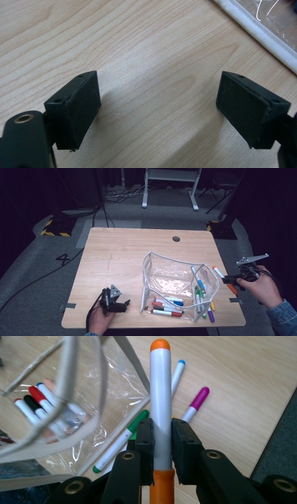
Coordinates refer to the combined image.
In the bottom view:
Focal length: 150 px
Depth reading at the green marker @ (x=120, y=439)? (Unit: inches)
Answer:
10.0 inches
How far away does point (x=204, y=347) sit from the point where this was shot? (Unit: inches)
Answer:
11.8 inches
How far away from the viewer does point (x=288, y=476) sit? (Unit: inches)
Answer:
31.0 inches
